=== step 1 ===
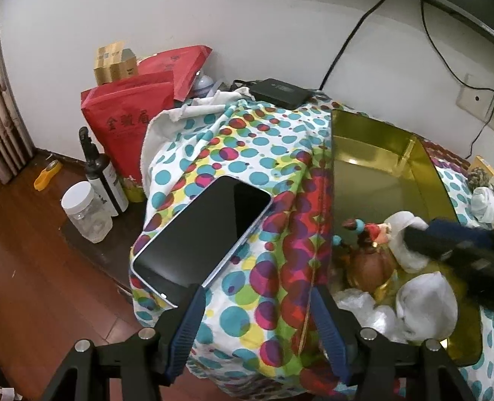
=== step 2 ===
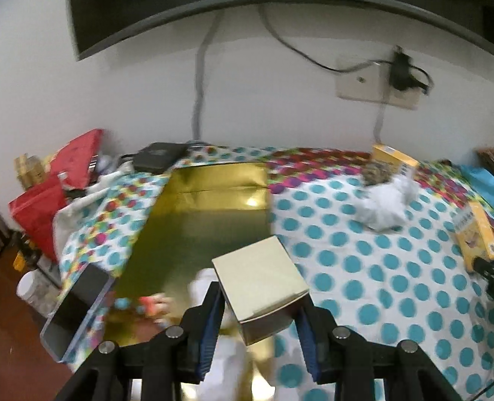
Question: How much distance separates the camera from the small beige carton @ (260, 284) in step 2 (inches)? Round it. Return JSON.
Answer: {"answer_in": 3}

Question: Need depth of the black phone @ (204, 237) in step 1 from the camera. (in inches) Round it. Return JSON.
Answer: {"answer_in": 8}

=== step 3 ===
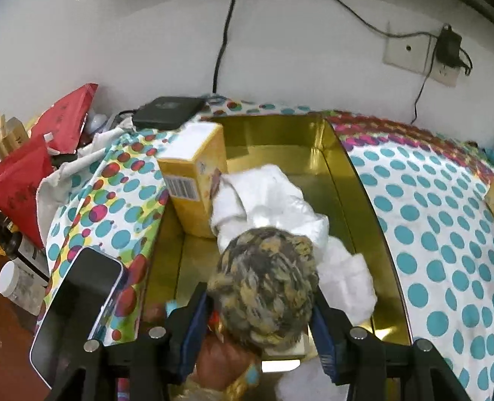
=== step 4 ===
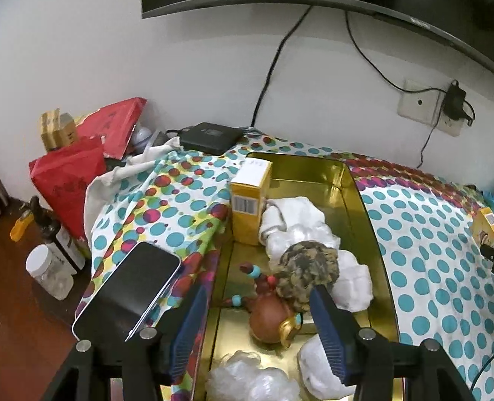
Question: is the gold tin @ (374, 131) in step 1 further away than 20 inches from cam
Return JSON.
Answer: {"answer": false}

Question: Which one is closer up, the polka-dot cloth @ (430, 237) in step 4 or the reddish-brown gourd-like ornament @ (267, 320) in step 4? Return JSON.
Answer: {"answer": "reddish-brown gourd-like ornament"}

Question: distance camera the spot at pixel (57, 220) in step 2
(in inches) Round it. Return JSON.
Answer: {"answer_in": 14}

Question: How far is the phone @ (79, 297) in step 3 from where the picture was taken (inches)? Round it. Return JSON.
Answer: {"answer_in": 6}

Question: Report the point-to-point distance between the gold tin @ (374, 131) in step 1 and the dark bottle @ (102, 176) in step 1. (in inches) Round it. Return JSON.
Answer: {"answer_in": 19}

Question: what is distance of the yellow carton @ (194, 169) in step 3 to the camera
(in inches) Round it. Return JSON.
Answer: {"answer_in": 6}

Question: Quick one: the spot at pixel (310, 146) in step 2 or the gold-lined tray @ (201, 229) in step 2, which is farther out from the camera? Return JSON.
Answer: {"answer": "spot at pixel (310, 146) in step 2"}

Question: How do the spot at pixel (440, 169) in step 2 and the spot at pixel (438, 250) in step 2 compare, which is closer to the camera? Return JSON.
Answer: {"answer": "spot at pixel (438, 250) in step 2"}

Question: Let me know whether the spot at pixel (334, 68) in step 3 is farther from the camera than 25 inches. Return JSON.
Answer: {"answer": false}

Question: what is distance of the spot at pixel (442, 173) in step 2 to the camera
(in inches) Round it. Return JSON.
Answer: {"answer_in": 15}

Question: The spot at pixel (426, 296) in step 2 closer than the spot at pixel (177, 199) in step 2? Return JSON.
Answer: {"answer": true}

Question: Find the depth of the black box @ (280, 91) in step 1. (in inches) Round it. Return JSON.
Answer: {"answer_in": 17}

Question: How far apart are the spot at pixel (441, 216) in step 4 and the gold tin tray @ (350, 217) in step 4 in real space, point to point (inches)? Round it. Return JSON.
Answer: {"answer_in": 9}

